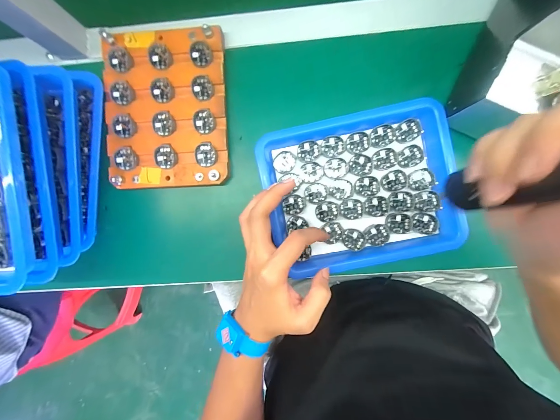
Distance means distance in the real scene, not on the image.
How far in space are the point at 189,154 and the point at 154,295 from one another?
1.06 m

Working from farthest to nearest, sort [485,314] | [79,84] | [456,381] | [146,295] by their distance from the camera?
[146,295], [485,314], [79,84], [456,381]

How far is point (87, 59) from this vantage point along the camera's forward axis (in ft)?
1.07

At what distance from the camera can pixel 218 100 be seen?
300mm

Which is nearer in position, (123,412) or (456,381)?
(456,381)

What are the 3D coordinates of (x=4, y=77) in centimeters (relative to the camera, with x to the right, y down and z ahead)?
(-24.8, -12.0, 22.5)

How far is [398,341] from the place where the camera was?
0.28 meters

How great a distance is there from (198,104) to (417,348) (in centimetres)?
36.9

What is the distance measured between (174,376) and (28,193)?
4.058 feet

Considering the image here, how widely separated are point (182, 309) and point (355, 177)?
1124 millimetres

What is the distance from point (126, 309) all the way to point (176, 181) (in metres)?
0.94

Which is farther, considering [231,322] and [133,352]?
[133,352]

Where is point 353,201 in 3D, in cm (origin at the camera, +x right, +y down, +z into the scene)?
(8.8, -1.0, 29.8)

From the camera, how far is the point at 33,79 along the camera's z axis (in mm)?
245

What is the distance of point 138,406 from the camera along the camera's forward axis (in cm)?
113.7

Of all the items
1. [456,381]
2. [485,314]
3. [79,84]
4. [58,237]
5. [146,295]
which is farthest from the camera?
[146,295]

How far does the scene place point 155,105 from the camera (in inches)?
11.85

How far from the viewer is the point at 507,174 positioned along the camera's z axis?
14.0 cm

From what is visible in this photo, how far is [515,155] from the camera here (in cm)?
13.6

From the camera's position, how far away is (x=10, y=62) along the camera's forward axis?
9.02 inches

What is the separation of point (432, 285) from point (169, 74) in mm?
483

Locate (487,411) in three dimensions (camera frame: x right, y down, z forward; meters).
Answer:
(0.164, 0.158, 0.197)

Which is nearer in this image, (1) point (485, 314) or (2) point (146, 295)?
(1) point (485, 314)
